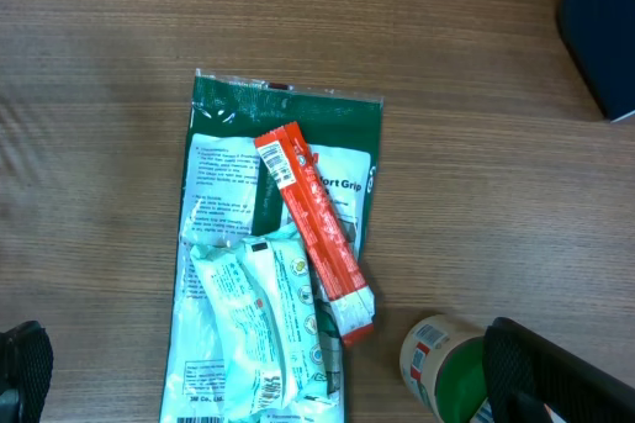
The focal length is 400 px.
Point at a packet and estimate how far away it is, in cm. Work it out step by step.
Position in the image: (252, 273)
Edge pixels: (218, 331), (315, 311)
Span in pixels = √((315 - 218)² + (331 - 311)²) = 99 px
Real span ≈ 6.3 cm
Depth = focal length · real span / span in pixels = 400 · 6.3 / 99 = 25.5 cm
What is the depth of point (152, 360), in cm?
28.7
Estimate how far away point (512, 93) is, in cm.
31.6
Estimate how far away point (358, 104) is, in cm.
29.7
